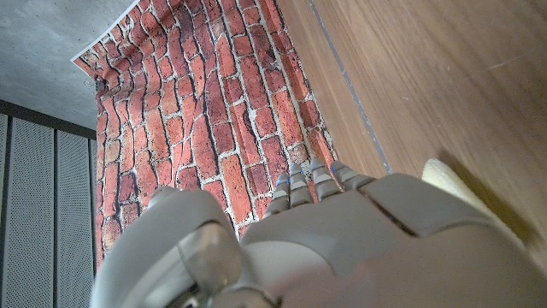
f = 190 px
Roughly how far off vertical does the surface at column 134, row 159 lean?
5°.
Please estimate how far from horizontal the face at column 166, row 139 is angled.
77°.
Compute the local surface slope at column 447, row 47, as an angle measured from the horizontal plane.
0°.
